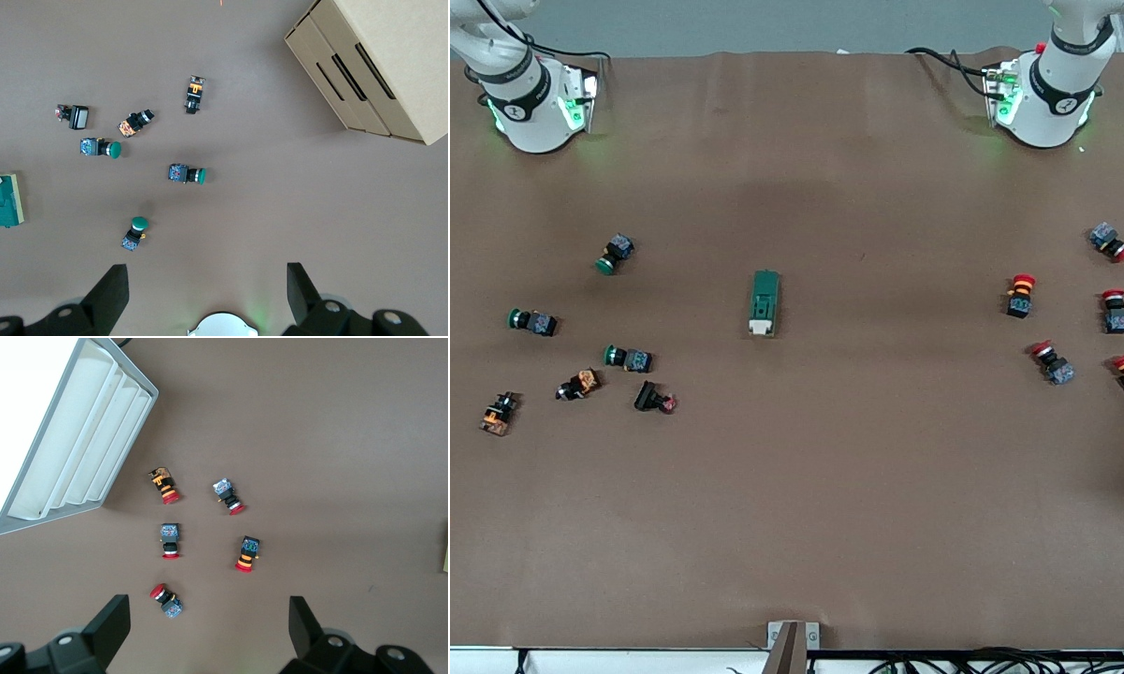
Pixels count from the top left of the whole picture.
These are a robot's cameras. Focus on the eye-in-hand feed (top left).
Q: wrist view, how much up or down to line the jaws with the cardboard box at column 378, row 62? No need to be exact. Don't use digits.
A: Up by one hundred seventy-one millimetres.
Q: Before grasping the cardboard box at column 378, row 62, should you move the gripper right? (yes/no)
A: Yes.
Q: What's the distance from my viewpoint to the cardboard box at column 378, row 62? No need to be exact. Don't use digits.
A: Three hundred thirty-three millimetres.
